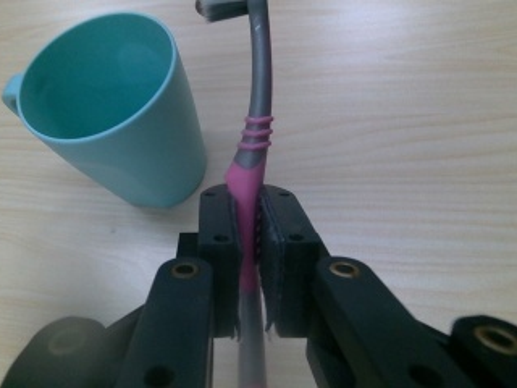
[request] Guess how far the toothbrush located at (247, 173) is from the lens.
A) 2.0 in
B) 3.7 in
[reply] B)
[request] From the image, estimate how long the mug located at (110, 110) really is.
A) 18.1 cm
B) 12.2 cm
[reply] B)
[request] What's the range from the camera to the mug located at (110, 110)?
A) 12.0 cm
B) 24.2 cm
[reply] B)
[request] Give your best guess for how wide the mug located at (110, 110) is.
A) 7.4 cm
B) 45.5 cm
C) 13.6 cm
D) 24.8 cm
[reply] A)
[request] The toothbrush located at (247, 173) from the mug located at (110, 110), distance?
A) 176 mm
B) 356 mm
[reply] A)
